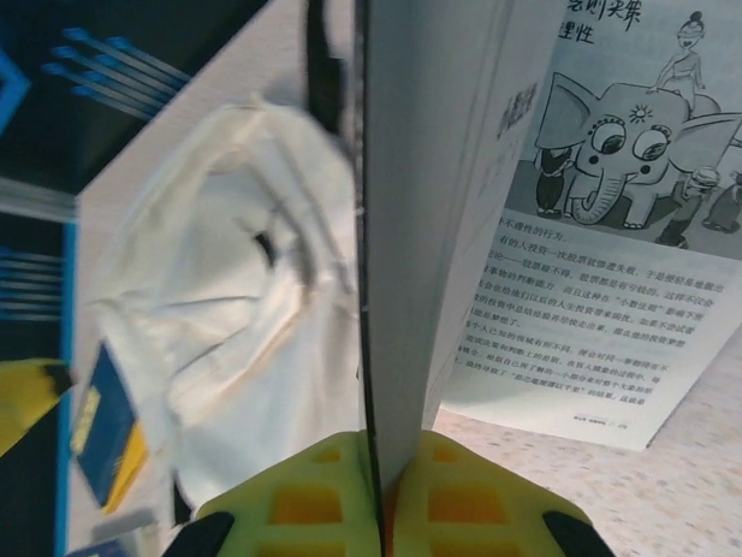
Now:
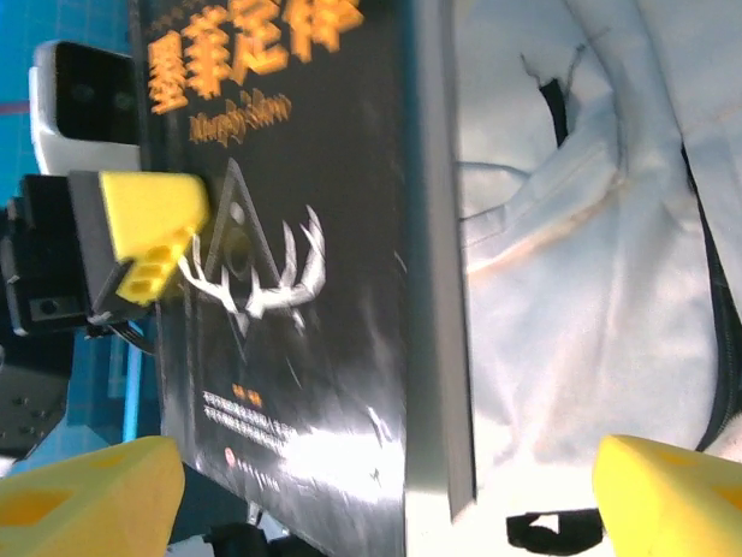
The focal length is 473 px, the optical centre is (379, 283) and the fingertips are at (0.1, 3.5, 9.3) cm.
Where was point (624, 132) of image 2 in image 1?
[309, 261]
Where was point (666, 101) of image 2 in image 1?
[326, 239]
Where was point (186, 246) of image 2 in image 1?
out of view
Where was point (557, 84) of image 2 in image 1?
[263, 235]
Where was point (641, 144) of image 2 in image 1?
[319, 267]
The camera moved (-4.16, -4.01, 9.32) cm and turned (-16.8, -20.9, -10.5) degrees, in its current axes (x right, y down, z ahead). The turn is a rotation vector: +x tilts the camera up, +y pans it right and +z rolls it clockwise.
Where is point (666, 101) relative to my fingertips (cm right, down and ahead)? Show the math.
In image 1: (326, 239)
Lens distortion: small
With the camera's turn undone = (326, 239) rotated by (16.8, 20.9, 10.5) degrees = (529, 93)
Shift in x = 529 - 666 = -137 px
Pixels from centre = 529 - 379 = 150 px
Depth = (focal length × move right - pixels from centre × move ahead) / shift = (473 × (-4.16) - 150 × 9.32) / (-137) = (-1967.68 - 1398) / (-137) = -3365.68 / (-137) = 24.6 cm
Right of the camera ≈ 15.2 cm
Down from the camera ≈ -9.6 cm
From the fingertips = (right, down, depth) - fingertips = (15.2, -9.6, 24.6) - (0.1, 3.5, 9.3) = (15.1, -13.1, 15.3) cm
Would closing now pinch that exact spot? no
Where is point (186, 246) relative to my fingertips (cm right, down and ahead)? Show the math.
In image 1: out of view, so can't triangulate
Depth by eye ≈ 18.4 cm
Right of the camera = (x - centre x) × depth / focal length = (186 - 379) × 18.4 / 473 = -7.5 cm
Down from the camera = (y - centre y) × depth / focal length = (246 - 283) × 18.4 / 473 = -1.4 cm
From the fingertips = (right, down, depth) - fingertips = (-7.5, -1.4, 18.4) - (0.1, 3.5, 9.3) = (-7.6, -4.9, 9.1) cm
Would closing now pinch that exact spot? no
